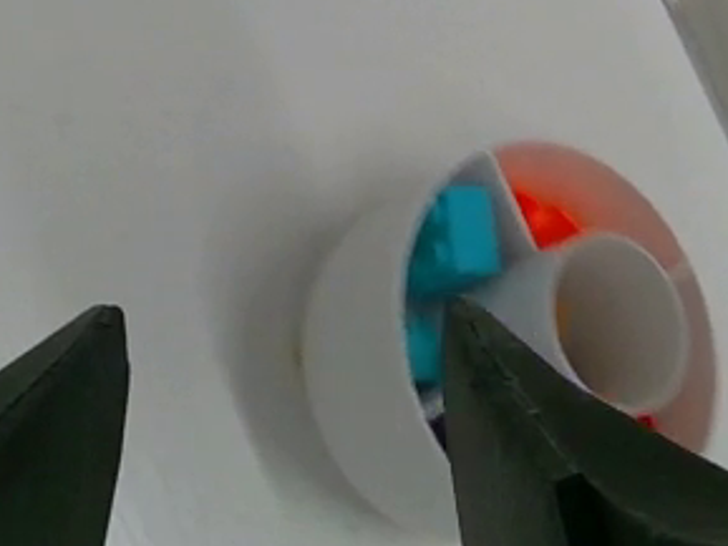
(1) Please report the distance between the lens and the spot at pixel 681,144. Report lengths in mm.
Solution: Approximately 562 millimetres
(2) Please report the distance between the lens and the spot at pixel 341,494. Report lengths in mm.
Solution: Approximately 407 millimetres
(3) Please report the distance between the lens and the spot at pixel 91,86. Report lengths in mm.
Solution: Approximately 389 millimetres
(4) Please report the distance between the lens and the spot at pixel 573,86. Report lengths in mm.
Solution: Approximately 529 millimetres
